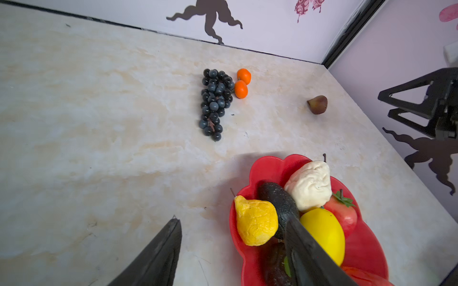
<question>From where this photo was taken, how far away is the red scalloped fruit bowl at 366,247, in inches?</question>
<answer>10.5</answer>
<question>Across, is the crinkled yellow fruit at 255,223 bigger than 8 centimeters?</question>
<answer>no</answer>
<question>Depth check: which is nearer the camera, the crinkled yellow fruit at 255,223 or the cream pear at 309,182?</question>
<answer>crinkled yellow fruit</answer>
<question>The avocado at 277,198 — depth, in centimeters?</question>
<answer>24.4</answer>
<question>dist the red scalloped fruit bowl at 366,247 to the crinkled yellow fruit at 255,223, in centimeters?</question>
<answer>22.2</answer>
